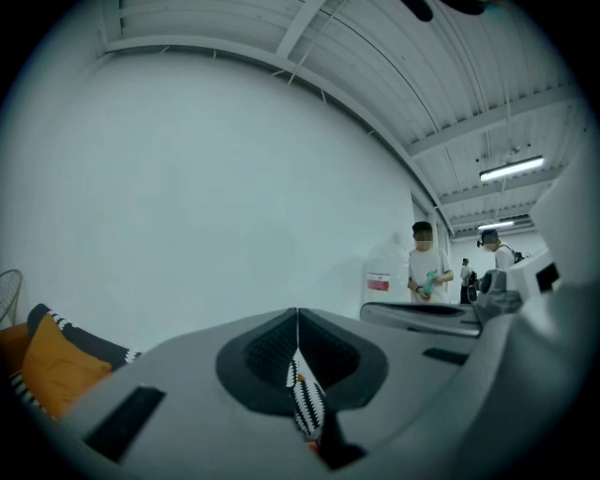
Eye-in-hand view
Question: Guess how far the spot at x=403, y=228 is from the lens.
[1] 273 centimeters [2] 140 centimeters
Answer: [2]

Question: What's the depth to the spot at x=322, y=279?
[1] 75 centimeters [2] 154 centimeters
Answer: [1]

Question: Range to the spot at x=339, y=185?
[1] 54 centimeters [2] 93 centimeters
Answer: [2]

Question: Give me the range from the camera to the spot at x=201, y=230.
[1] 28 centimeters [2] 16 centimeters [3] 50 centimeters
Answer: [3]

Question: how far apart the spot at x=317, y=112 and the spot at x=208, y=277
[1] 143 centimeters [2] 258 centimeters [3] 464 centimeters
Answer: [1]

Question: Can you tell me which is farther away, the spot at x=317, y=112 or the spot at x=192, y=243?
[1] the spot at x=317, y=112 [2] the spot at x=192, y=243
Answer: [1]

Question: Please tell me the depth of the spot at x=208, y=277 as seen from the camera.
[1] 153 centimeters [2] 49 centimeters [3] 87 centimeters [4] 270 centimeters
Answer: [2]

